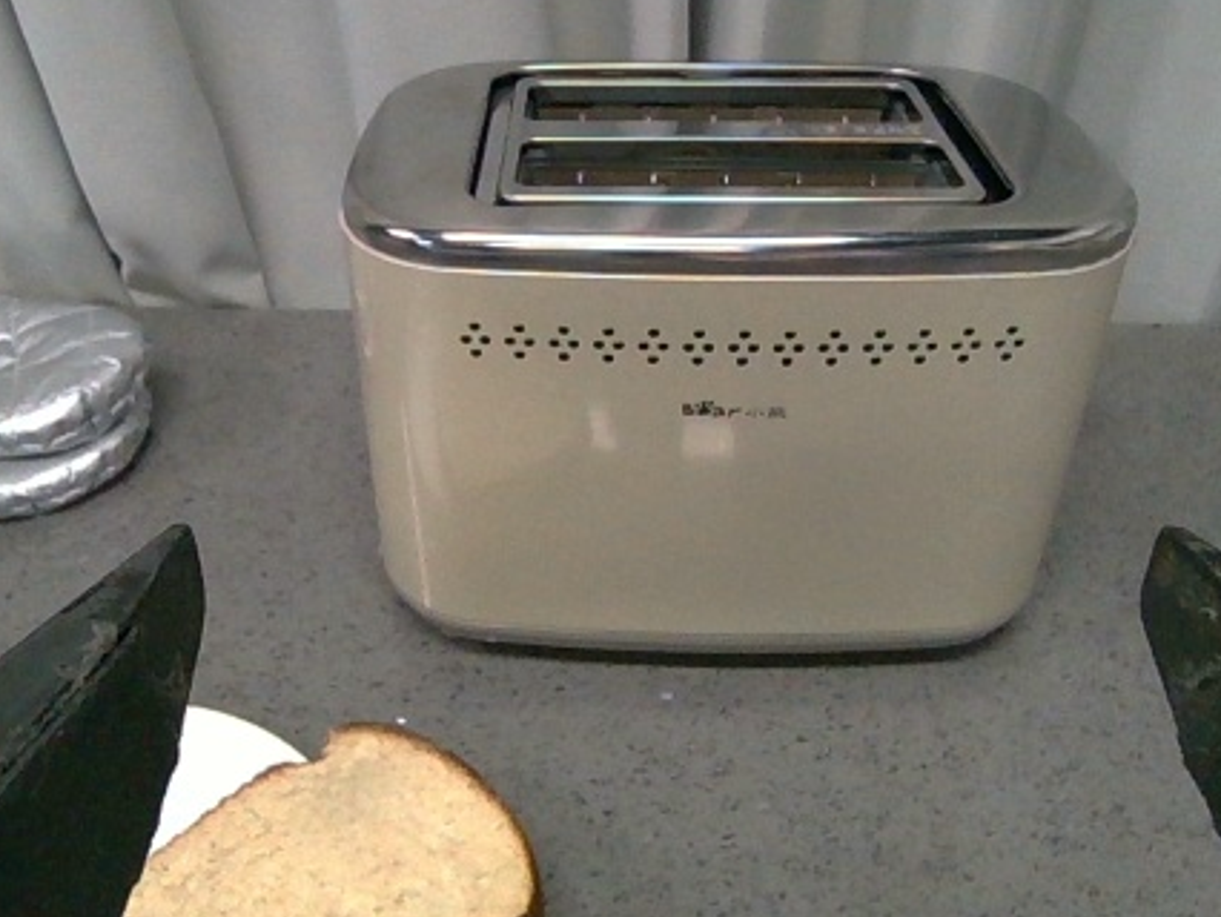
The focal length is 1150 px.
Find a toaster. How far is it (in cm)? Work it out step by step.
Pixel: (732, 342)
Edge pixels: (359, 358), (1096, 358)
Span in pixels = 1096 - 359 = 737 px
Actual span ≈ 23.0 cm
Depth = focal length × actual span / span in pixels = 1150 × 23.0 / 737 = 35.9 cm
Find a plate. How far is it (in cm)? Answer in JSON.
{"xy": [227, 752], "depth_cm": 36.7}
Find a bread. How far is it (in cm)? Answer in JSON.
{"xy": [374, 858], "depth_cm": 32.4}
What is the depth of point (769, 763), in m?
0.384
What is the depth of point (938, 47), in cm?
57.6
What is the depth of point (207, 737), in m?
0.372
